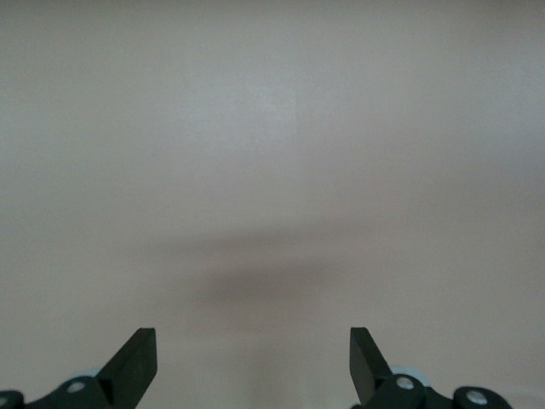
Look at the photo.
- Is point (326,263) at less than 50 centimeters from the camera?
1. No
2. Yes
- 1
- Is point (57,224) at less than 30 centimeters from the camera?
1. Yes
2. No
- 2
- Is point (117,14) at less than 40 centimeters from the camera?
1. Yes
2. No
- 2
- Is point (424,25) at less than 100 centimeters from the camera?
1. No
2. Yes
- 2
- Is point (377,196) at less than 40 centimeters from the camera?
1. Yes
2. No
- 2
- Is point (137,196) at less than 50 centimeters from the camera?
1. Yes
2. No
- 2
